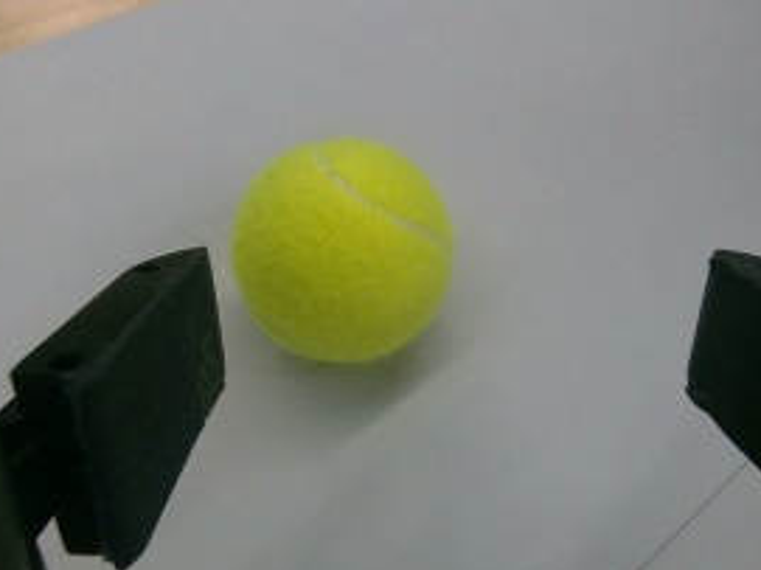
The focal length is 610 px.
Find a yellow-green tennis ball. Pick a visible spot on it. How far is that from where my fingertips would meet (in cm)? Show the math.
Where the fingertips would meet: at (445, 310), depth ≈ 10.8 cm
Yellow-green tennis ball: at (341, 231), depth ≈ 15.6 cm
Ahead = object depth − fingertip depth = 15.6 − 10.8 = 4.8 cm
Right of the fingertips ≈ -2.4 cm
Down from the fingertips ≈ -2.2 cm
Total distance = √(ahead² + right² + down²) = √(4.8² + (-2.4)² + (-2.2)²) = 5.8 cm
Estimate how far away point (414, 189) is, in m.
0.17
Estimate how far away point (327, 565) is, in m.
0.18
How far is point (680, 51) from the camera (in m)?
0.30
